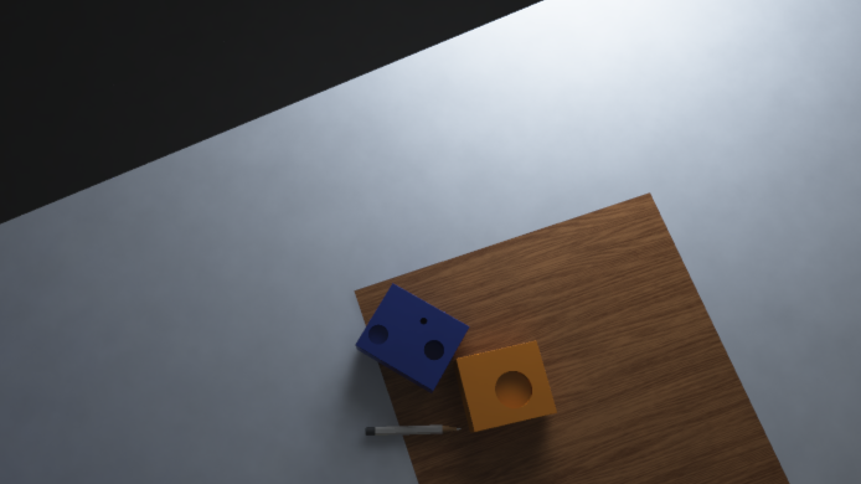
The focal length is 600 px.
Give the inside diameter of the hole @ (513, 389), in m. 0.04
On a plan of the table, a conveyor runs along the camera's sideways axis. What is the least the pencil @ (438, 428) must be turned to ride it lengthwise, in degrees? 3
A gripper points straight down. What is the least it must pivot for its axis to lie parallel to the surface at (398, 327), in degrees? 90
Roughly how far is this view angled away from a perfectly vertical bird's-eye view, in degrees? 19
